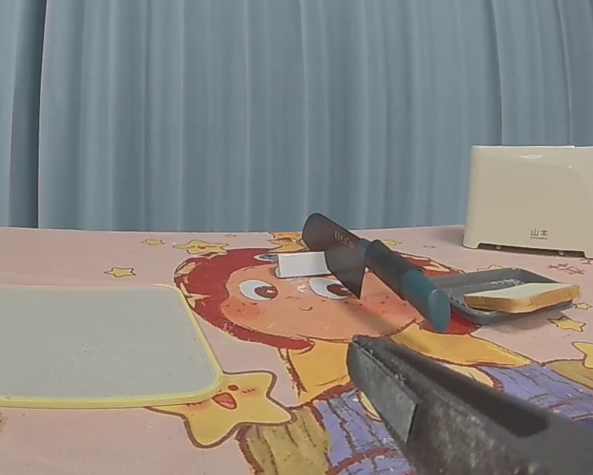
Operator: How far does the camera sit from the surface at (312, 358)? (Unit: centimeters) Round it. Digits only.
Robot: 30
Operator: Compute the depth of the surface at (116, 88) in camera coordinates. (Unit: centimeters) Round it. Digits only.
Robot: 98
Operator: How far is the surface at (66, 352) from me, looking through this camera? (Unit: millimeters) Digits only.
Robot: 248
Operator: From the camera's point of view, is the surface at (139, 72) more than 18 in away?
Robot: Yep.
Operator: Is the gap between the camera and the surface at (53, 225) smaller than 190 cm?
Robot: Yep.
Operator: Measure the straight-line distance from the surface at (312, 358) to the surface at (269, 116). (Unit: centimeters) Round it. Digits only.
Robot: 97
